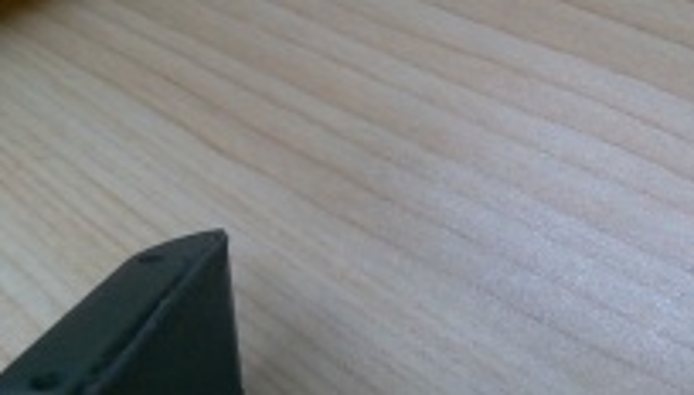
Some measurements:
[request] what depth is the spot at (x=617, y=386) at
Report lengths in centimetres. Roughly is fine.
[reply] Along the camera's viewing axis, the spot at (x=617, y=386) is 10 centimetres out.
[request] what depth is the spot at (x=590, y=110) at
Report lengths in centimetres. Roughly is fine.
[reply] Along the camera's viewing axis, the spot at (x=590, y=110) is 12 centimetres out.
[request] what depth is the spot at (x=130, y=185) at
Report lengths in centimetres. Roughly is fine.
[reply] Along the camera's viewing axis, the spot at (x=130, y=185) is 12 centimetres out.
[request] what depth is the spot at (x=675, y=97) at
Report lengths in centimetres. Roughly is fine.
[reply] Along the camera's viewing axis, the spot at (x=675, y=97) is 12 centimetres out.
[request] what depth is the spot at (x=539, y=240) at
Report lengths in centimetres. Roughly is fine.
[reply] Along the camera's viewing axis, the spot at (x=539, y=240) is 11 centimetres out.
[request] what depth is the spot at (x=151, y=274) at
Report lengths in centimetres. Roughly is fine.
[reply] Along the camera's viewing axis, the spot at (x=151, y=274) is 8 centimetres out.
